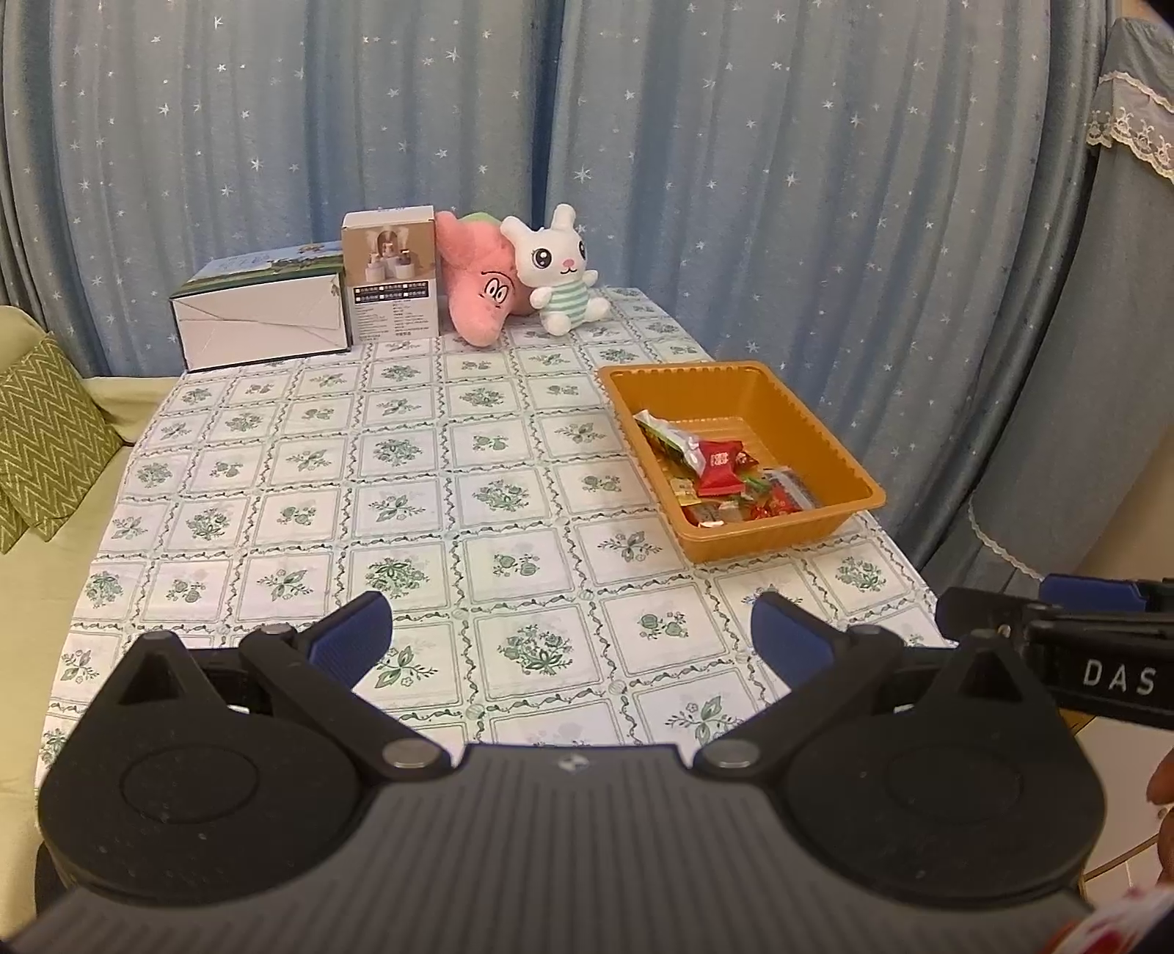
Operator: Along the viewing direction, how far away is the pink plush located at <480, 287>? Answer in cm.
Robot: Around 76 cm.
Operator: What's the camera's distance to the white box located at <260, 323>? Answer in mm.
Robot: Around 677 mm.
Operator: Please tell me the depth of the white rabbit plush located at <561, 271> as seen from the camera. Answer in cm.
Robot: Around 76 cm.
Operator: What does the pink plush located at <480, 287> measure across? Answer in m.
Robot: Around 0.11 m.
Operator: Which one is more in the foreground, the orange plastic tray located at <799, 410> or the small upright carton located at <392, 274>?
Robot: The orange plastic tray.
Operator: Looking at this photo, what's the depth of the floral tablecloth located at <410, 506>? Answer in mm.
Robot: Around 503 mm.
